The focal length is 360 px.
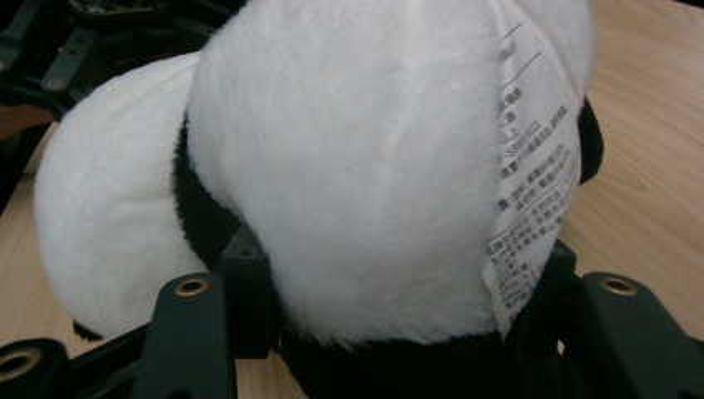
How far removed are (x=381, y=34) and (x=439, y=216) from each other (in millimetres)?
33

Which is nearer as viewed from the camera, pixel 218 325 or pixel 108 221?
pixel 218 325

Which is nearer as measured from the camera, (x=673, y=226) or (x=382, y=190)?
(x=382, y=190)

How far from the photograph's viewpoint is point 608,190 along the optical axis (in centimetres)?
19.4

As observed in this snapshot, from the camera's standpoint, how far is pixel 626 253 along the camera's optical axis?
0.17 meters

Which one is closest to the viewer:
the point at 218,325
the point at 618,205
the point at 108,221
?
the point at 218,325

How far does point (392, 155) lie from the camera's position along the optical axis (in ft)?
0.20

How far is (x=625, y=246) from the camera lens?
17.1 centimetres

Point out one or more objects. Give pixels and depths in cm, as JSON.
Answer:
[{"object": "printed care label", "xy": [532, 182], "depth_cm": 6.5}]

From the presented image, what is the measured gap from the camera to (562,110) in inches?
2.61

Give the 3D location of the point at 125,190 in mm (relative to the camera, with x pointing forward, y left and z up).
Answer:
(96, 61, 2)

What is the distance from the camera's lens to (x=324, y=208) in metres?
0.07

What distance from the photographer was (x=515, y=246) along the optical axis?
0.07 m

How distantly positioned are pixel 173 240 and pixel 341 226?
60 millimetres

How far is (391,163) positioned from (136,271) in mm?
77

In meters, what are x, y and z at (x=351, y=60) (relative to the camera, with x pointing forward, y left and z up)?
(0.062, 0.000, 0.024)

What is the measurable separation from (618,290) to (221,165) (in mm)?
87

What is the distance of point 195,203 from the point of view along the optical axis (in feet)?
0.32
